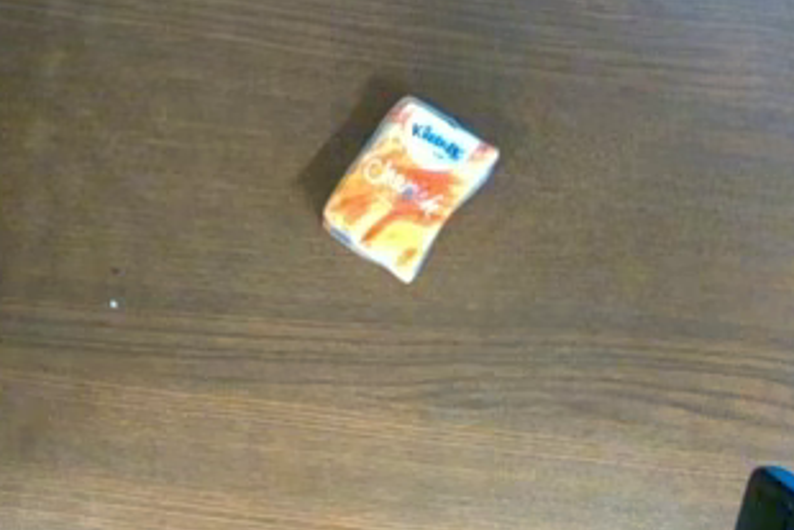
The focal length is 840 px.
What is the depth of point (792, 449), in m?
0.402
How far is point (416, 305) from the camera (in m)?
0.411
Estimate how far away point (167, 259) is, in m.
0.412
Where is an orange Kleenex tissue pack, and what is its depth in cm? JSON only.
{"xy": [418, 172], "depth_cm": 39.8}
